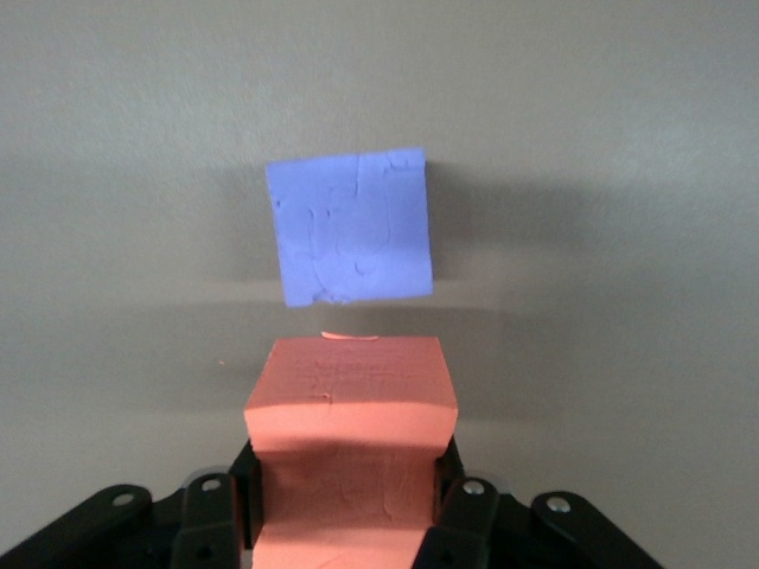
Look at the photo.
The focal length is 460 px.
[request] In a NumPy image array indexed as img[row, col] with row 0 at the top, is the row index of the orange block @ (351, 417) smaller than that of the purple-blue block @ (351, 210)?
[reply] no
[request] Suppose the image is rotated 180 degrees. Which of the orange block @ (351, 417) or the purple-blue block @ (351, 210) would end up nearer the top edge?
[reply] the orange block
